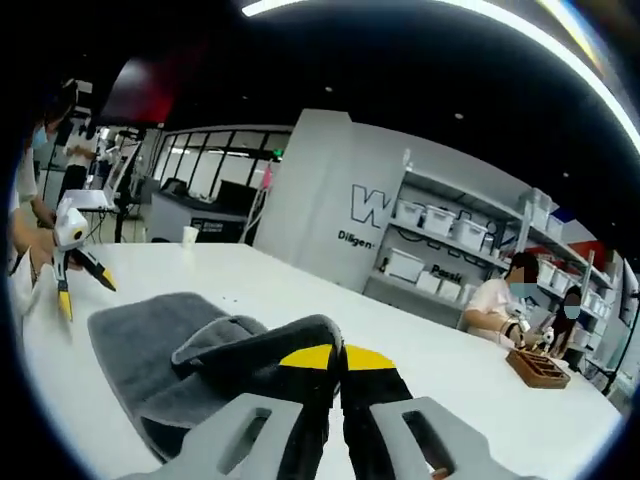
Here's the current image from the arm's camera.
which of the white cup near column 190, row 235 and the surface at column 430, row 282 does the camera see from farther away

surface at column 430, row 282

At what distance from the camera does the surface at column 296, row 175 appear? Measure in cm. Number only.

274

What is the depth value of the surface at column 405, row 260? Measure in cm. Number only.

218

In this picture, how far from the camera is the surface at column 487, row 360? Measure in cm. Number only.

59

Not the pixel distance, the real one: how far is the white cup near column 190, row 235 from the surface at column 240, row 239? Measure in cm. Number only.

214

What distance separates the surface at column 301, row 115 from the camera? Measure in cm. Number only.

270

The surface at column 240, row 239 — depth? Measure in cm. Number only.

278

